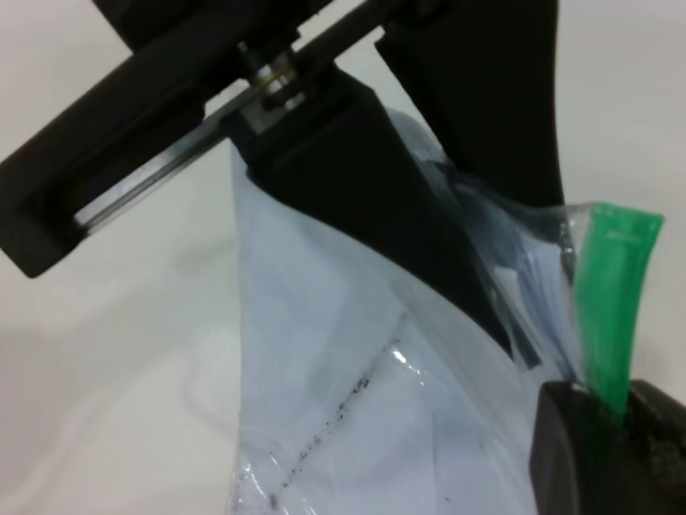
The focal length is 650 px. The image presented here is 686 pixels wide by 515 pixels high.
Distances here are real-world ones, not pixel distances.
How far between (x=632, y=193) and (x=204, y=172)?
253 mm

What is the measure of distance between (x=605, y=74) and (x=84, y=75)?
0.367 meters

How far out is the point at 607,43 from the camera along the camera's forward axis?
14.71 inches

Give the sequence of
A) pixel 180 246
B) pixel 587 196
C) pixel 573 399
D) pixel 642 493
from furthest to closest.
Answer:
pixel 180 246, pixel 587 196, pixel 573 399, pixel 642 493

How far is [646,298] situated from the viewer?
1.014 ft

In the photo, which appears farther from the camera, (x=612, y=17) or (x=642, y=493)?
(x=612, y=17)

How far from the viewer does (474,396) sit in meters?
0.308

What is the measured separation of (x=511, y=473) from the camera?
29.2 centimetres

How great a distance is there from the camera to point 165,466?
347mm

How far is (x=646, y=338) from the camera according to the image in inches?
11.88

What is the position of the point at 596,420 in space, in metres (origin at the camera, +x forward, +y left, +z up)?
(0.110, -0.043, -0.026)

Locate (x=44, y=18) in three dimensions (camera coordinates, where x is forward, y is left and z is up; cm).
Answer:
(54.0, 24.0, 20.1)

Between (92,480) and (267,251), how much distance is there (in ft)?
0.511

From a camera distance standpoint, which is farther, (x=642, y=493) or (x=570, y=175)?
(x=570, y=175)

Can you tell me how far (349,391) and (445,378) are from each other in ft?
0.160

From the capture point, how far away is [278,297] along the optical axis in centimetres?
36.3

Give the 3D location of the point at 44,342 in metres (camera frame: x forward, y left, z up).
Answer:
(0.405, 0.180, -0.049)

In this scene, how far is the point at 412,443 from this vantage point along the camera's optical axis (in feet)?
1.021

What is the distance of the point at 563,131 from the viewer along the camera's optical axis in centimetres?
35.9

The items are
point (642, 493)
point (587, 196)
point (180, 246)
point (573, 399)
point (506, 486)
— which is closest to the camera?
point (642, 493)

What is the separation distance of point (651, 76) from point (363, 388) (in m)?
0.229

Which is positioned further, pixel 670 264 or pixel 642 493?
pixel 670 264

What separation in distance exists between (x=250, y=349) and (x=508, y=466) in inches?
5.79
